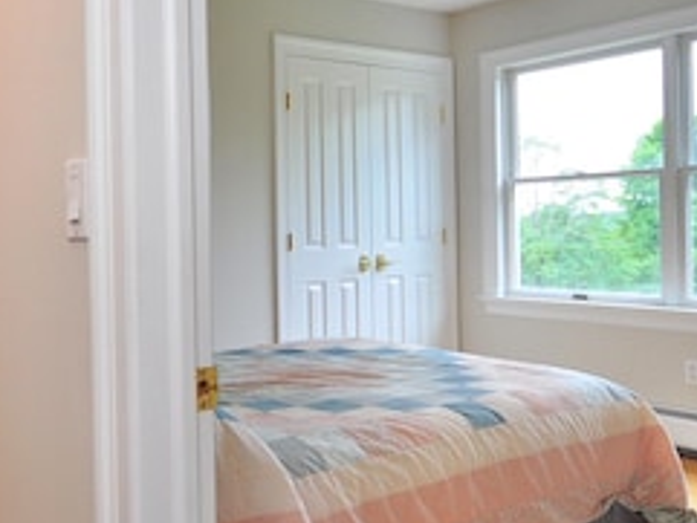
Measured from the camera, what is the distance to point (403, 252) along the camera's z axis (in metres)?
5.10

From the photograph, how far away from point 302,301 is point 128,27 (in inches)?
143

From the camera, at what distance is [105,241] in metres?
1.04

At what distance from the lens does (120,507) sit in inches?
41.4

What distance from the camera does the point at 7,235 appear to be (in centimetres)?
132

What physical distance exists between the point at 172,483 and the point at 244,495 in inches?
25.7

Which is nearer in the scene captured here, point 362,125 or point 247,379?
point 247,379

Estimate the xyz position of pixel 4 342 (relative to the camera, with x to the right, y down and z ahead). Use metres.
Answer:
(-0.59, 0.14, 1.35)

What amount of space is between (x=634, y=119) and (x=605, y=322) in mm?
1064

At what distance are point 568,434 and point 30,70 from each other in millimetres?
1778

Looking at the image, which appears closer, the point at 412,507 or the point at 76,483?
the point at 76,483

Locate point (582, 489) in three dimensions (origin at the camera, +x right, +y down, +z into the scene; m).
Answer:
(0.59, 0.60, 2.42)

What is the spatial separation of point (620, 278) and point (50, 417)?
405 centimetres

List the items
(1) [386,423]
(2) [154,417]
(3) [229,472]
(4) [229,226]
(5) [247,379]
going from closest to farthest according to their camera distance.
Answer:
(2) [154,417], (3) [229,472], (1) [386,423], (5) [247,379], (4) [229,226]

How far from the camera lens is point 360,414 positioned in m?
2.23

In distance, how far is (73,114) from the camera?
1.11 metres

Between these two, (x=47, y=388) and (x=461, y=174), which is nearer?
(x=47, y=388)

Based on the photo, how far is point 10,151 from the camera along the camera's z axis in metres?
1.30

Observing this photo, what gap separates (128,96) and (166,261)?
0.22 metres

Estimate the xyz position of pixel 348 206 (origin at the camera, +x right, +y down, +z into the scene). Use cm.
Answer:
(-3, -32, 481)

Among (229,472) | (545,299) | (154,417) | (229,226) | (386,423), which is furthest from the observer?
(545,299)

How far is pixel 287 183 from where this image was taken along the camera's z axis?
451 centimetres

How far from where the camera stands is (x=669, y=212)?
4.55 m
